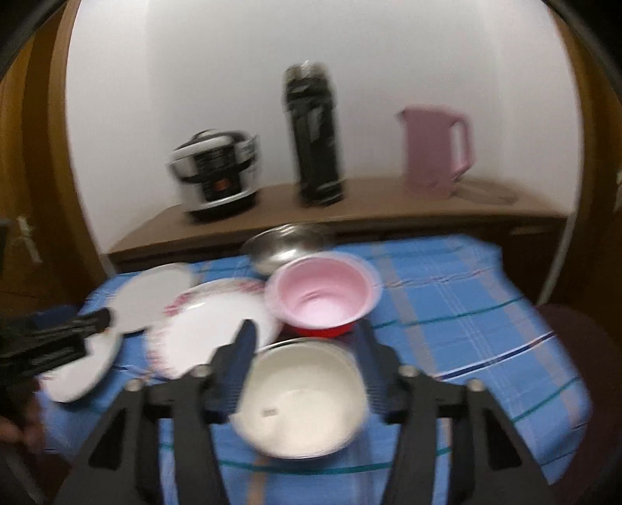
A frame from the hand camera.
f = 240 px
Which is nearest the camera out of the cream bowl at column 303, row 396 and the red bowl at column 323, row 291? -> The cream bowl
What's the length of the vector from the red bowl at column 323, row 291 to the spot at pixel column 481, row 251, in centimetres? -> ~34.7 cm
The spot at pixel column 297, row 148 — depth, in centimetres? -> ~44.9 cm
Is the spot at pixel column 481, row 251 in front of the spot at pixel column 428, row 158, as seen from the camera? (Y/N) -> Y
Work out how far the spot at pixel column 190, row 145 is from the cream bowl at column 303, row 396. (in centimetres) -> ~52.2 cm
Could you check if the spot at pixel column 382, row 357 is closer to the camera than 4.7 cm? (Y/N) -> N
